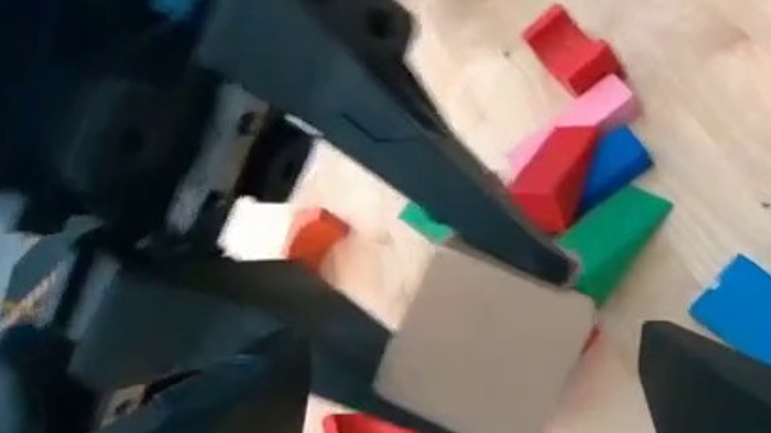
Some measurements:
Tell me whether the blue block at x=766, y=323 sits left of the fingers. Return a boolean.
false
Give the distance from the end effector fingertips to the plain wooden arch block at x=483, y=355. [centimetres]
0.6 cm in a straight line.
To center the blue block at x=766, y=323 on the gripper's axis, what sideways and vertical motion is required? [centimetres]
Move the gripper 12.2 cm right and 5.3 cm down.
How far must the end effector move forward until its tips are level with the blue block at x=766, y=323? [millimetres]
Looks like 116 mm.
